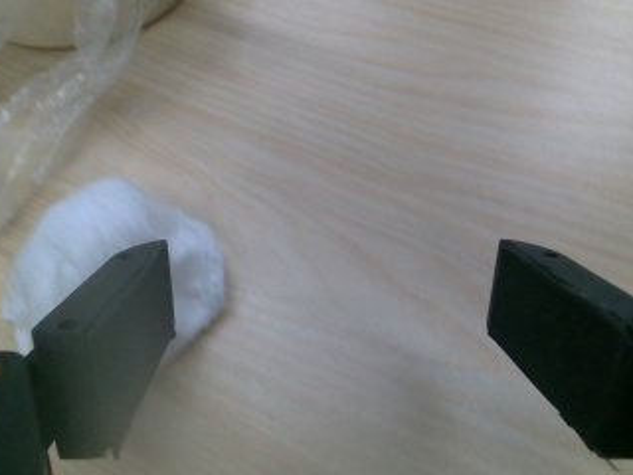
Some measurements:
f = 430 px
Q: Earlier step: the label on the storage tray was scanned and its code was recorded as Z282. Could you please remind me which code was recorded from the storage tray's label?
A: The code recorded from the storage tray's label was Z282.
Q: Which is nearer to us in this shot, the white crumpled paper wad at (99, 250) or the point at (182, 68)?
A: The white crumpled paper wad at (99, 250) is closest.
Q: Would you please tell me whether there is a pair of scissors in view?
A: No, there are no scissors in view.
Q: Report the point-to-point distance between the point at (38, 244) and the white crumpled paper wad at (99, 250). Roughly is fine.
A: I get 19 millimetres.
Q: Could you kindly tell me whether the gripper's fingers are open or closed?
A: The gripper's fingers are open, with a clear gap between them.
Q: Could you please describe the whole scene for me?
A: The view looks down on a light wood-grain surface, with two dark gripper fingers reaching in from the left and right. A soft-looking white wad sits beside the left finger. In the upper left there is some clear, crinkled plastic and part of a pale, rounded object.
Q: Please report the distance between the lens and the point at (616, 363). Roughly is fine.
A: 68 millimetres, roughly.
